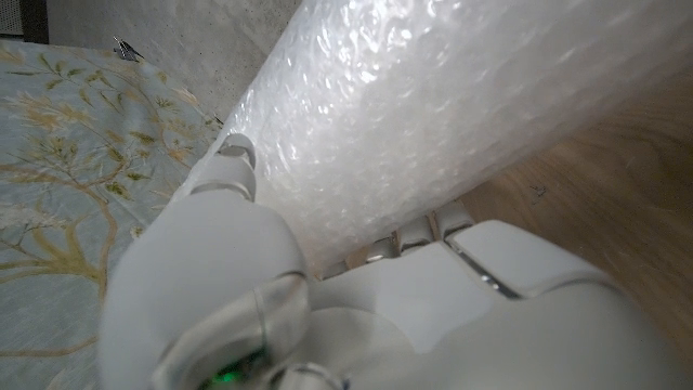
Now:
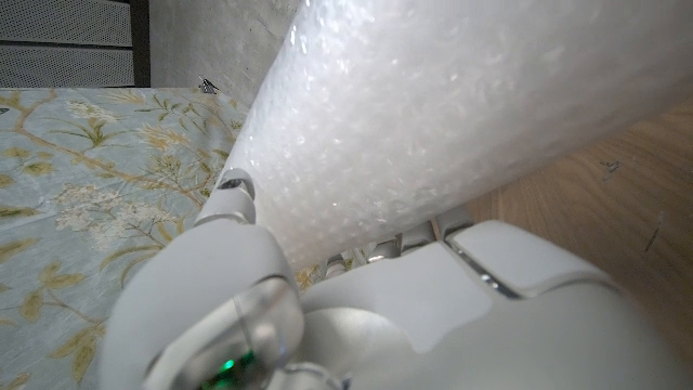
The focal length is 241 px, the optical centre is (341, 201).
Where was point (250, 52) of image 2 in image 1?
[185, 17]
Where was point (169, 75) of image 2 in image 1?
[76, 28]
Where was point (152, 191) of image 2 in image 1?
[27, 185]
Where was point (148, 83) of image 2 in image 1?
[46, 37]
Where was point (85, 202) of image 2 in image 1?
out of view
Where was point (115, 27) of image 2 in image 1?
out of view
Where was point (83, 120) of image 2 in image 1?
out of view
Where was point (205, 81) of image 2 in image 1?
[122, 45]
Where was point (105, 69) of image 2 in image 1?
out of view
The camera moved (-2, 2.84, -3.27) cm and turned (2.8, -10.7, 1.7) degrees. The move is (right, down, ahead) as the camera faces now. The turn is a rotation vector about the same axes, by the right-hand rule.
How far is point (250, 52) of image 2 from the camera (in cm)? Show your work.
Match in image 1: (185, 17)
Lens distortion: small, but non-square pixels can throw off triangulation
Depth by eye: about 99.0 cm
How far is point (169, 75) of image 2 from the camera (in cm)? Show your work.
Match in image 1: (76, 28)
Lens distortion: small, but non-square pixels can throw off triangulation
Depth by eye: about 127.3 cm
